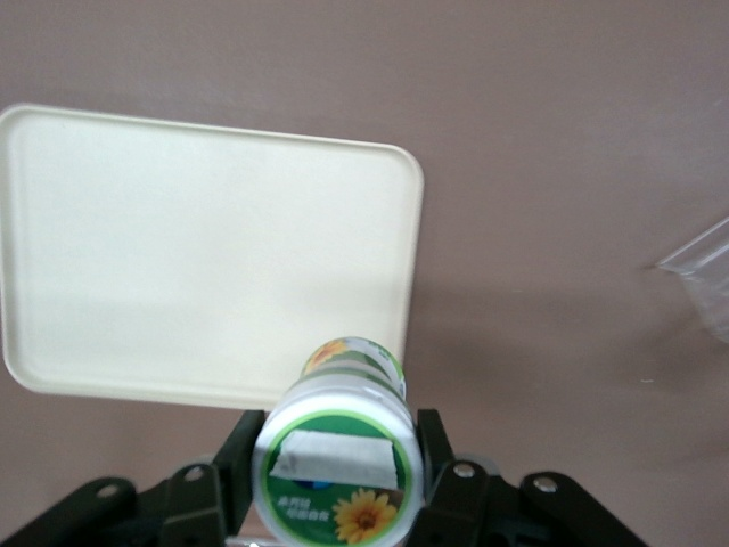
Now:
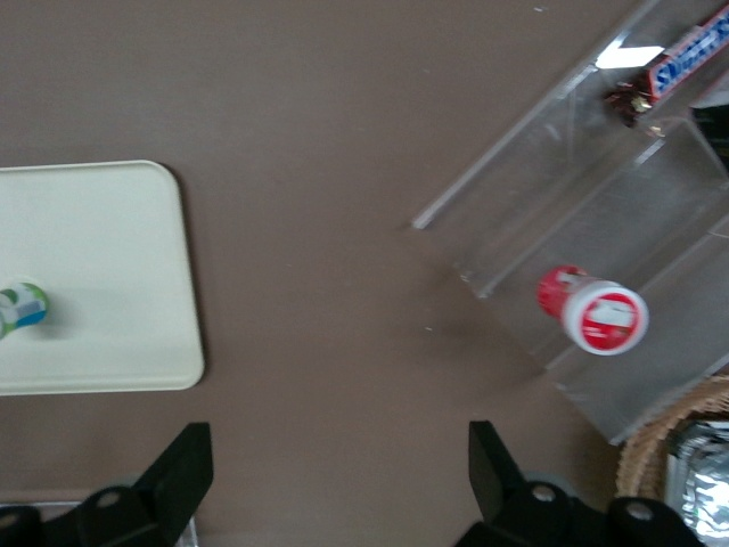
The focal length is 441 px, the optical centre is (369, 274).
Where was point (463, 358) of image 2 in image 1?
[673, 415]
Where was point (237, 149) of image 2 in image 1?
[493, 153]
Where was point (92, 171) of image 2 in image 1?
[320, 148]
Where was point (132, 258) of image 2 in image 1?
[340, 255]
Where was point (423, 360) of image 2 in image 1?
[631, 412]
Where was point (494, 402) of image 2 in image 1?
[694, 467]
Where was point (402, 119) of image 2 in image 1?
[677, 151]
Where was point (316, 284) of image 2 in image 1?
[540, 315]
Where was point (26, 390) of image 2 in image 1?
[167, 392]
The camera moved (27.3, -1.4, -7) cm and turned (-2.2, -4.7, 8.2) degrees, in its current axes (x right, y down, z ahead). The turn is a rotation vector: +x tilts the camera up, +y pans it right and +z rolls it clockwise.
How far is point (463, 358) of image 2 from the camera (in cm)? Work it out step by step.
Same point in image 1: (673, 415)
Lens distortion: small
Corrected for the turn = (673, 415) rotated by (2.2, 4.7, -8.2) degrees = (743, 355)
Parallax in x = 743 - 463 = 280 px
Pixels from centre = 743 - 369 = 374 px
Depth = (focal length * move right - pixels from centre * move ahead) / parallax = (441 * 27.3 - 374 * (-7)) / 280 = (12039.3 - (-2618)) / 280 = 14657.3 / 280 = 52.3 cm
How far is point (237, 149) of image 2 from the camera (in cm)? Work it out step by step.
Same point in image 1: (493, 153)
Lens distortion: small
Corrected for the turn = (493, 153) rotated by (2.2, 4.7, -8.2) degrees = (514, 111)
Parallax in x = 514 - 237 = 277 px
Pixels from centre = 514 - 369 = 145 px
Depth = (focal length * move right - pixels from centre * move ahead) / parallax = (441 * 27.3 - 145 * (-7)) / 277 = (12039.3 - (-1015)) / 277 = 13054.3 / 277 = 47.1 cm
